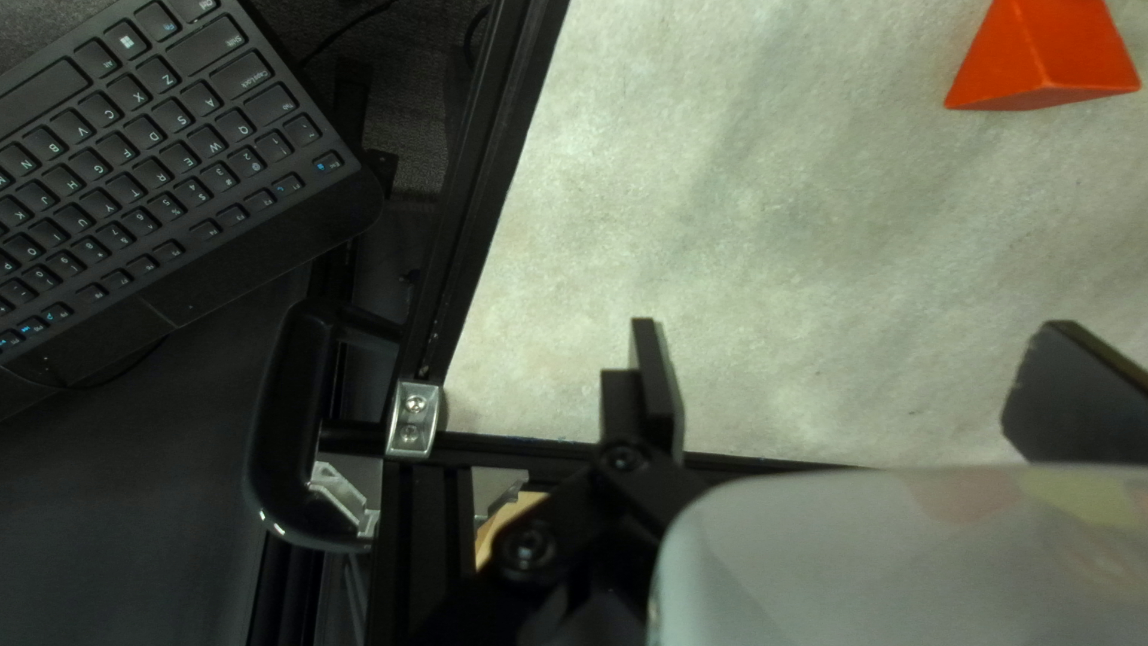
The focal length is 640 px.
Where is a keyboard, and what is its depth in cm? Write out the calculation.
Position in the image: (173, 144)
Endpoints: (65, 35), (207, 310)
Size in pixels = √((207 − 65)² + (310 − 35)²) = 309 px
True size ≈ 18.0 cm
Distance from the camera = focal length × true size ÷ size in pixels = 640 × 18.0 ÷ 309 = 37.3 cm
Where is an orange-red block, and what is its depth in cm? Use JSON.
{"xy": [1046, 59], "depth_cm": 20.3}
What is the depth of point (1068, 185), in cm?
28.1
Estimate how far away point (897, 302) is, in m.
0.31
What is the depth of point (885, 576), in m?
0.07
